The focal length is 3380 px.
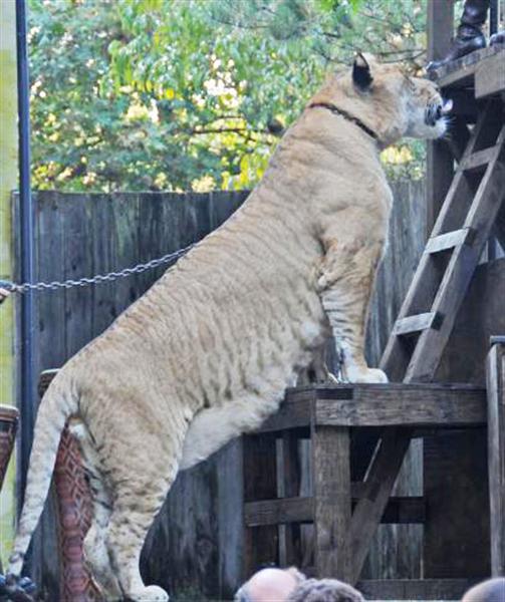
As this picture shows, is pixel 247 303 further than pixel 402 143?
No

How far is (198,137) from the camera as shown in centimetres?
3370

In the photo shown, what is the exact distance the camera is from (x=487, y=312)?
1544 centimetres

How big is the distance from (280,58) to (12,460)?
34.2 ft

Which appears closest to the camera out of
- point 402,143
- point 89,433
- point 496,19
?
point 89,433

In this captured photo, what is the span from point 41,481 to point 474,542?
2.36 metres

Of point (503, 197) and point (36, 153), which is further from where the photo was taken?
point (36, 153)

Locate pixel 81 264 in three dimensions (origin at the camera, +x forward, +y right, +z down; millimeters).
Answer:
(16876, -853, -183)

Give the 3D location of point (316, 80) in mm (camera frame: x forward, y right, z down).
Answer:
(26925, 512, -1757)

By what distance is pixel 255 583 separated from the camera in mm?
8521

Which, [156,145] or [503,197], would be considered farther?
[156,145]

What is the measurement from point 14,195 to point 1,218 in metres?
0.15

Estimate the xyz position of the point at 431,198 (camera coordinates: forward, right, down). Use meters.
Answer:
(16.38, 0.87, -0.50)

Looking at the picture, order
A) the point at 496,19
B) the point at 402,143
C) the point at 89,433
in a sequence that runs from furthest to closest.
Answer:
the point at 402,143 > the point at 496,19 > the point at 89,433

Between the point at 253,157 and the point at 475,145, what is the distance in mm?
13906

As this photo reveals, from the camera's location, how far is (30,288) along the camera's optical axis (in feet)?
50.2

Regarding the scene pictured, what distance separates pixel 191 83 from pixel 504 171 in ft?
43.8

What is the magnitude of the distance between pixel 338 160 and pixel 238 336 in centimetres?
95

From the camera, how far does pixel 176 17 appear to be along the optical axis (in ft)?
86.2

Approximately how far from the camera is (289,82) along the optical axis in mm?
27537

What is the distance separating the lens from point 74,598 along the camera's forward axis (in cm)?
1511

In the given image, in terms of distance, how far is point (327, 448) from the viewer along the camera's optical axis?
1370 centimetres

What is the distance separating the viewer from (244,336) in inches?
566
